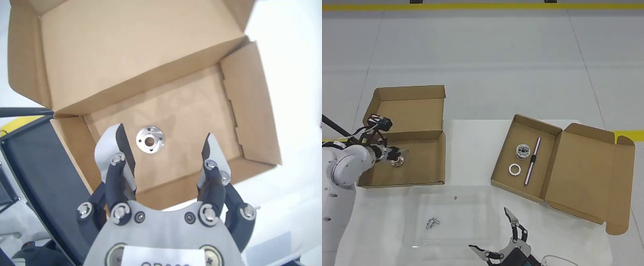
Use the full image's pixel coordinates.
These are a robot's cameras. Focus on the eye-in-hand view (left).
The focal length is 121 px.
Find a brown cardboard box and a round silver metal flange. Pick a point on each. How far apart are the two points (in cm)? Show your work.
Brown cardboard box: at (191, 111), depth ≈ 23.9 cm
Round silver metal flange: at (150, 139), depth ≈ 24.9 cm
Difference across the image ≈ 9.9 cm
Depth difference = 24.9 - 23.9 = 1.0 cm
Total distance = √(difference across the image² + depth difference²) = √(9.9² + 1.0²) = 10.0 cm
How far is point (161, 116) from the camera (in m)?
0.242
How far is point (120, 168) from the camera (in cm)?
8.9
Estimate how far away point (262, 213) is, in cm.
29.1
